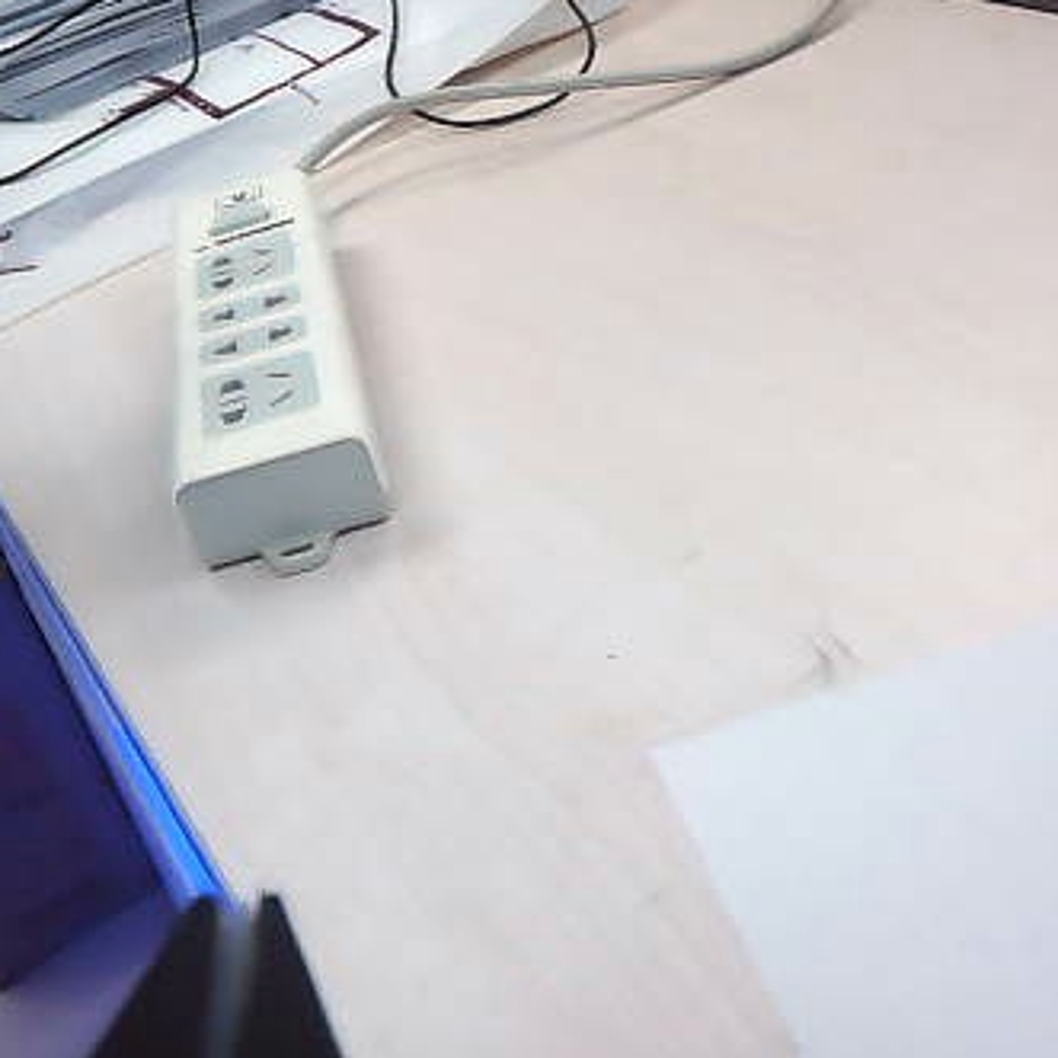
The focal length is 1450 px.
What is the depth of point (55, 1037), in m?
1.17
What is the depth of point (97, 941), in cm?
124.5
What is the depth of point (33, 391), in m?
0.53
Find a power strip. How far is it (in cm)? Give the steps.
Position in the image: (263, 369)
Endpoints: (176, 390), (353, 346)
Span in pixels = √((353 - 176)² + (390 - 346)²) = 182 px
Actual span ≈ 5.4 cm
Distance = focal length × actual span / span in pixels = 1450 × 5.4 / 182 = 43.0 cm
